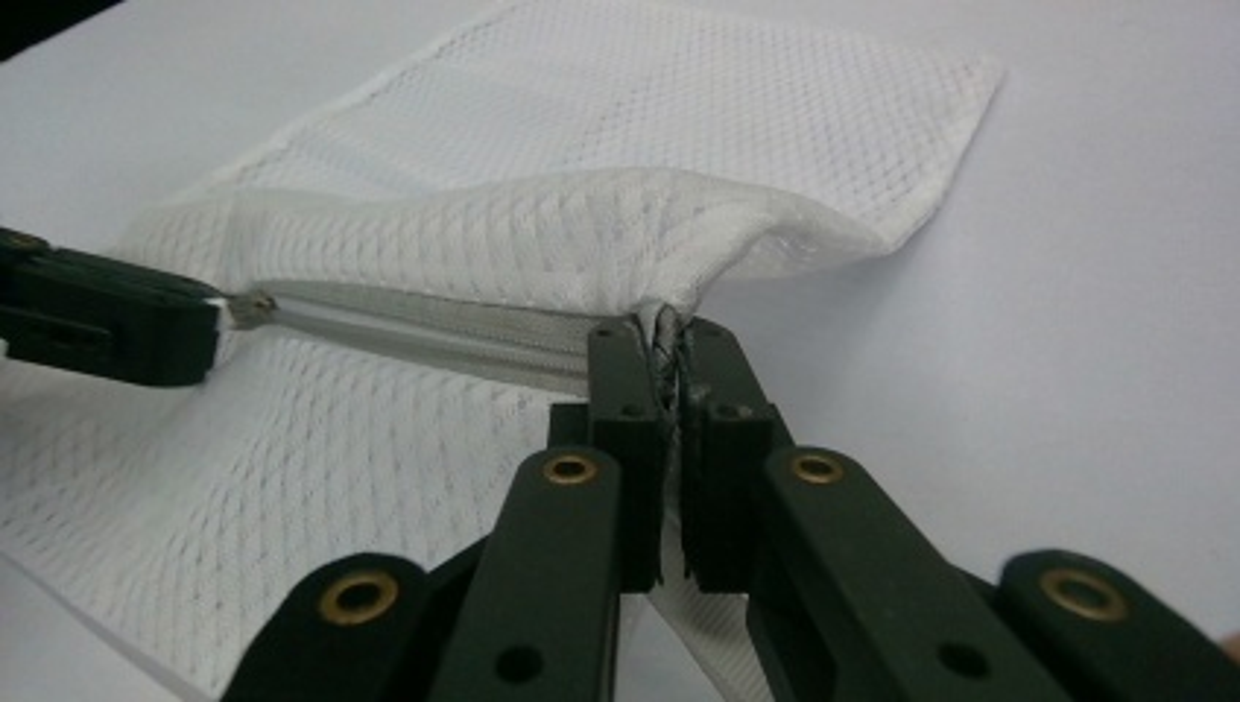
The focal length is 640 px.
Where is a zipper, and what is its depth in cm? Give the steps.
Position in the image: (510, 343)
Opposite edges: (407, 357), (416, 293)
Size in pixels = sqrt((416 - 407)^2 + (357 - 293)^2) = 65 px
True size: about 1.7 cm
Distance = focal length * true size / size in pixels = 640 * 1.7 / 65 = 16.7 cm
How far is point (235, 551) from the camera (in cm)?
16.4
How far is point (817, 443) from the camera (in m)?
0.17
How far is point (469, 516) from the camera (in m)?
0.14
